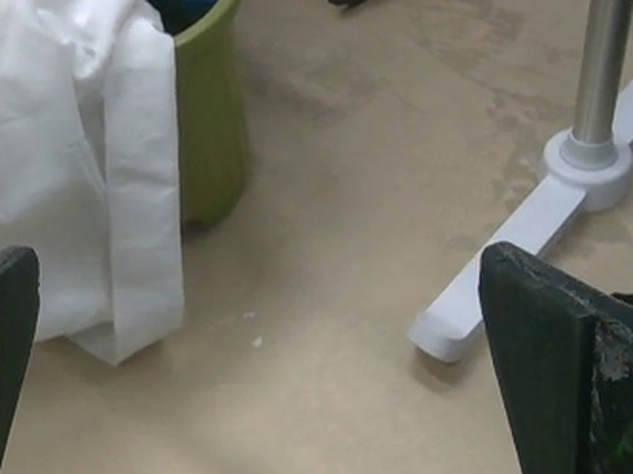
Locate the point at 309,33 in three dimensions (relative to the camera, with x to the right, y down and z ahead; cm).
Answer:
(-0.7, -19.1, 68.7)

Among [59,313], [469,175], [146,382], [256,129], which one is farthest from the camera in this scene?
[256,129]

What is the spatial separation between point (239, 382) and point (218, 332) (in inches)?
1.56

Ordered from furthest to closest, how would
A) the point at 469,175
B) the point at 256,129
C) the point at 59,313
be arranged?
the point at 256,129, the point at 469,175, the point at 59,313

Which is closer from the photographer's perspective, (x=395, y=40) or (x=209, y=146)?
(x=209, y=146)

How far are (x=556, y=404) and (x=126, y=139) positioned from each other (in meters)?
0.32

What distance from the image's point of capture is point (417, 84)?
621mm

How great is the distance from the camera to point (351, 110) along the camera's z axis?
0.61m

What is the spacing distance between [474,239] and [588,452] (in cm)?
40.8

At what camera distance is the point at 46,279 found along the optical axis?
0.40 metres

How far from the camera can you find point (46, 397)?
1.526 ft

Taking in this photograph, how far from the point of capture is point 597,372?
0.337 feet

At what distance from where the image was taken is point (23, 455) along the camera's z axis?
440 millimetres

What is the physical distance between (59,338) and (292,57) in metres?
0.32

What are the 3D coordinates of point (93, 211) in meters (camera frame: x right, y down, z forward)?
(-0.121, -0.014, 0.398)

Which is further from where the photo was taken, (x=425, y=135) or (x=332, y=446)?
(x=425, y=135)

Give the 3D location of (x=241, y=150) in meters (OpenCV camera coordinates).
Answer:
(-0.054, -0.062, 0.525)

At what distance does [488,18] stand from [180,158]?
345 mm

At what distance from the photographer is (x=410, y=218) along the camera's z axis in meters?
0.53

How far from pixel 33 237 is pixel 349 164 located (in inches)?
10.19

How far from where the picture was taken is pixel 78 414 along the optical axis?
1.491 feet

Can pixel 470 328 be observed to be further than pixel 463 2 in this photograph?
No

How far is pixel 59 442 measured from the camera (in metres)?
0.44
